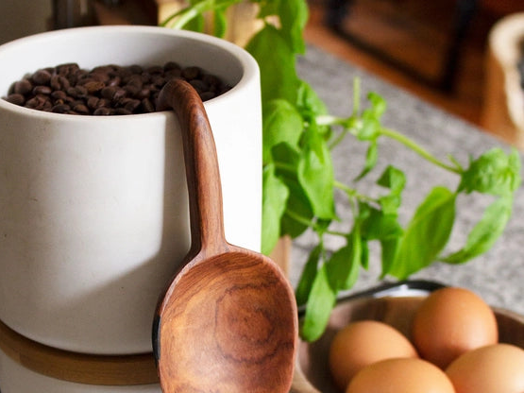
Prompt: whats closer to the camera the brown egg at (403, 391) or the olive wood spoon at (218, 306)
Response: The olive wood spoon.

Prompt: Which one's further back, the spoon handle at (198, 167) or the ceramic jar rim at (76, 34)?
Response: The ceramic jar rim.

